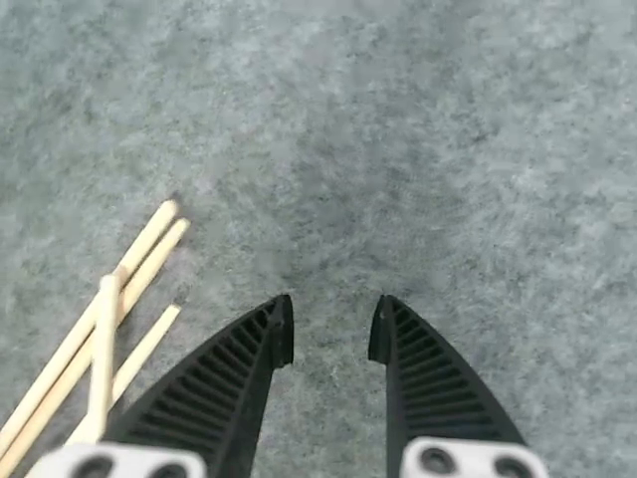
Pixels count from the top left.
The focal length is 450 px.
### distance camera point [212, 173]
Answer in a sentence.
Point [212, 173] lies at roughly 6.3 in from the camera.

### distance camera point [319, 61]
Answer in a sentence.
Point [319, 61] lies at roughly 6.3 in from the camera.

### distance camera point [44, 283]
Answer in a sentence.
Point [44, 283] lies at roughly 6.6 in from the camera.

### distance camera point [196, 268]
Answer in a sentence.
Point [196, 268] lies at roughly 6.2 in from the camera.

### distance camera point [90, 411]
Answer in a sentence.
Point [90, 411] lies at roughly 6.2 in from the camera.

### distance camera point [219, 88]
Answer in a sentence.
Point [219, 88] lies at roughly 6.5 in from the camera.

